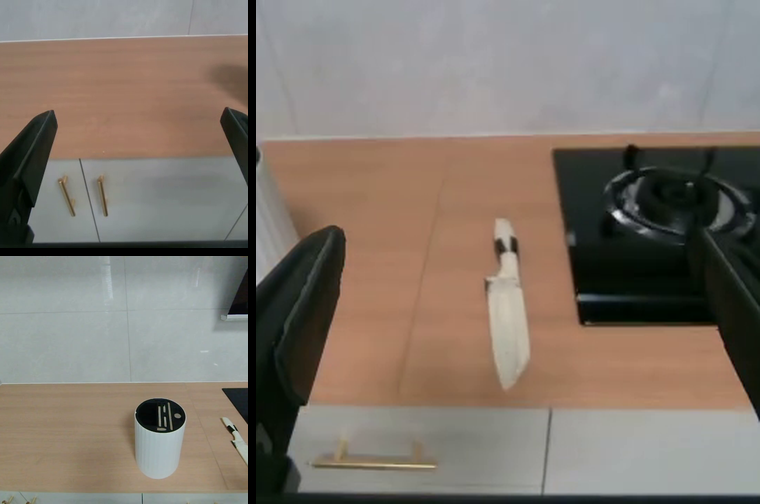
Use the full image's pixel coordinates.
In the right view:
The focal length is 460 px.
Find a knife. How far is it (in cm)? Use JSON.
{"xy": [507, 322], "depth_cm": 51.2}
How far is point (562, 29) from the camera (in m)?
0.774
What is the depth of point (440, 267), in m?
0.602
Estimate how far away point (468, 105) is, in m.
0.865
